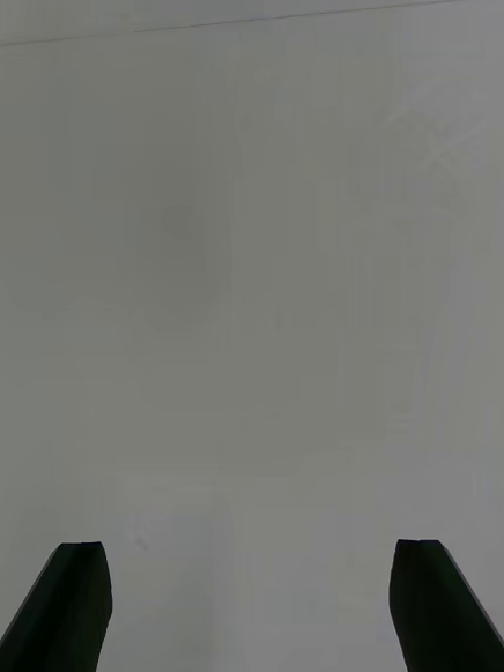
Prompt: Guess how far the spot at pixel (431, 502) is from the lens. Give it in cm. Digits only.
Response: 23.2

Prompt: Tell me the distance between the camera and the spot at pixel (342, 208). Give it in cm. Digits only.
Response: 23.3

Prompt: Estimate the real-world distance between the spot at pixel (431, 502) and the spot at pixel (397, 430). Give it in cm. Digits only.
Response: 4.0

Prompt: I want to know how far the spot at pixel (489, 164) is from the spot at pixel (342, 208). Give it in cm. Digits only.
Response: 7.6

